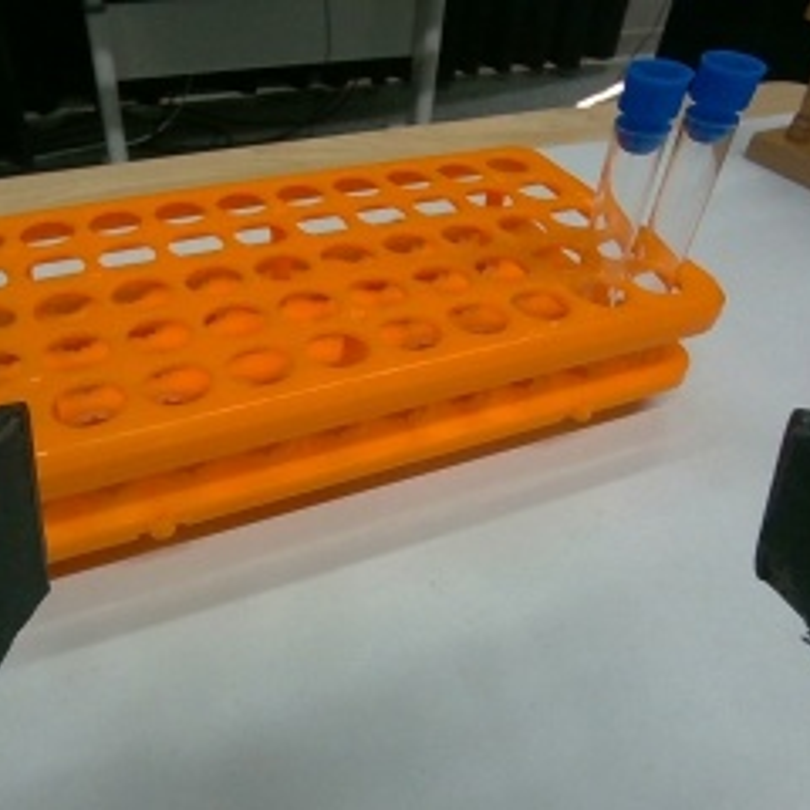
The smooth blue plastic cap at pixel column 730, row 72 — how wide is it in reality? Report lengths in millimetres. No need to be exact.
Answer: 15mm
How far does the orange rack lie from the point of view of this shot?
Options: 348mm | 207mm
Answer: 207mm
